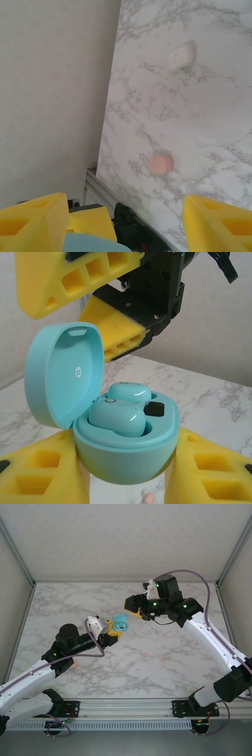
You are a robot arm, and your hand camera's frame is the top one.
### Estimate the distance from the fingertips to the salmon-pink earbud located at [160, 163]. A rough figure will do. Answer in a sentence.
The distance from the fingertips to the salmon-pink earbud located at [160, 163] is 39 centimeters.

